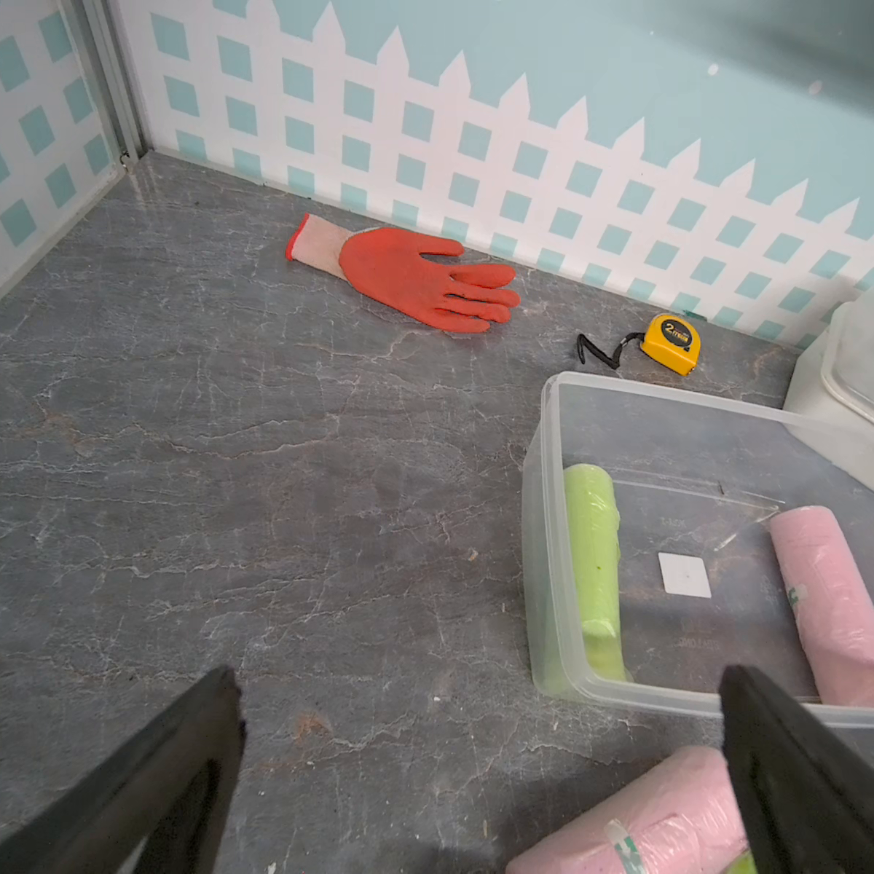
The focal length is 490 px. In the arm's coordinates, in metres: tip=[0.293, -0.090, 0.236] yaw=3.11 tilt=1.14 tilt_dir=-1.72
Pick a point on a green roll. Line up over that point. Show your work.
Green roll: pixel (592, 511)
Where the gripper would land: (374, 781)
Error right in the image ~ 0.128 m
Error up in the image ~ 0.144 m
Image right, in the arm's axes = (cos(yaw), sin(yaw)) = (cos(3.11), sin(3.11)) = (-1.000, 0.032)
Image up, in the arm's axes = (-sin(yaw), cos(yaw)) = (-0.032, -1.000)
Move = error right * image right + error up * image up = 0.128 * (-1.000, 0.032) + 0.144 * (-0.032, -1.000) = (-0.133, -0.140) m
New position = tip + move = (0.293, -0.090) + (-0.133, -0.140) = (0.160, -0.230) m
Distance to move = sqrt((-0.133)**2 + (-0.140)**2) = 0.193 m
Lined up already (within 0.02 m)? 0.193 >= 0.02, so no
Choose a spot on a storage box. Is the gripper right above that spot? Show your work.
Storage box: pixel (709, 462)
Where the gripper would land: (374, 781)
Error right in the image ~ 0.262 m
Error up in the image ~ 0.218 m
Image right, in the arm's axes = (cos(yaw), sin(yaw)) = (cos(3.11), sin(3.11)) = (-1.000, 0.032)
Image up, in the arm's axes = (-sin(yaw), cos(yaw)) = (-0.032, -1.000)
Move = error right * image right + error up * image up = 0.262 * (-1.000, 0.032) + 0.218 * (-0.032, -1.000) = (-0.269, -0.210) m
New position = tip + move = (0.293, -0.090) + (-0.269, -0.210) = (0.024, -0.300) m
Distance to move = sqrt((-0.269)**2 + (-0.210)**2) = 0.341 m
Lined up (within 0.02 m)? 0.341 >= 0.02, so no
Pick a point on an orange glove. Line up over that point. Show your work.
Orange glove: pixel (456, 298)
Where the gripper would land: (374, 781)
Error right in the image ~ 0.033 m
Error up in the image ~ 0.370 m
Image right, in the arm's axes = (cos(yaw), sin(yaw)) = (cos(3.11), sin(3.11)) = (-1.000, 0.032)
Image up, in the arm's axes = (-sin(yaw), cos(yaw)) = (-0.032, -1.000)
Move = error right * image right + error up * image up = 0.033 * (-1.000, 0.032) + 0.370 * (-0.032, -1.000) = (-0.045, -0.369) m
New position = tip + move = (0.293, -0.090) + (-0.045, -0.369) = (0.248, -0.459) m
Distance to move = sqrt((-0.045)**2 + (-0.369)**2) = 0.372 m
Lined up already (within 0.02 m)? 0.372 >= 0.02, so no
